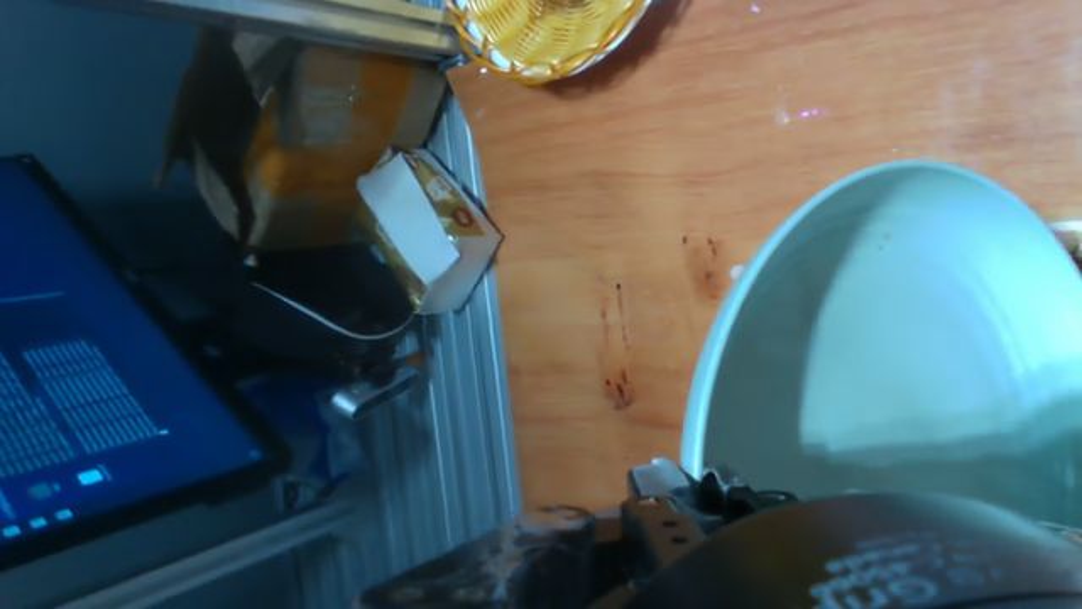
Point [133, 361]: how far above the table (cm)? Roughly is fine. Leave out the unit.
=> 22
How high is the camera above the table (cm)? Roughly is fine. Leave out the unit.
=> 46
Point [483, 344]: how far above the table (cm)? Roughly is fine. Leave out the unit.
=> 0
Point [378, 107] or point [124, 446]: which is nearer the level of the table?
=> point [378, 107]
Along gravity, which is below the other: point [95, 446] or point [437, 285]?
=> point [437, 285]
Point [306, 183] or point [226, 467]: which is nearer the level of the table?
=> point [306, 183]
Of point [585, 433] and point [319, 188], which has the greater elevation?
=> point [319, 188]
